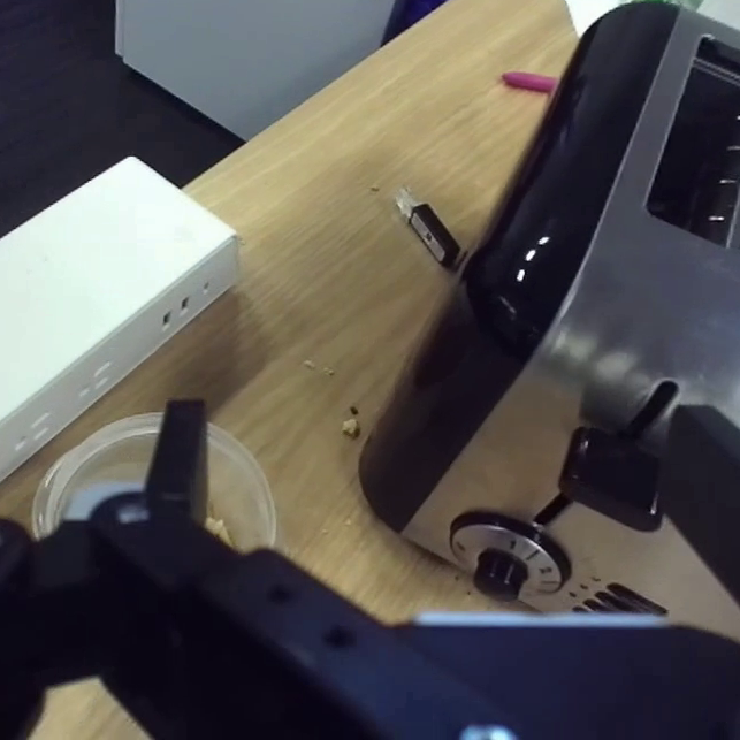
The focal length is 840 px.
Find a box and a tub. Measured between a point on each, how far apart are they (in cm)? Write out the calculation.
Box: pixel (67, 304), depth ≈ 38.5 cm
Tub: pixel (242, 486), depth ≈ 35.4 cm
Gap across the image ≈ 11.2 cm
Depth gap = 38.5 - 35.4 = 3.1 cm
Total distance = √(gap across the image² + depth gap²) = √(11.2² + 3.1²) = 11.6 cm
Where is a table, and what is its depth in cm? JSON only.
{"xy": [335, 290], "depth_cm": 49.3}
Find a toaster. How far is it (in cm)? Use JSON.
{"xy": [700, 307], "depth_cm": 28.3}
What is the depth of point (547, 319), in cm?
28.2
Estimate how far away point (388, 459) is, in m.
0.373
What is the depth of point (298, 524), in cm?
40.2
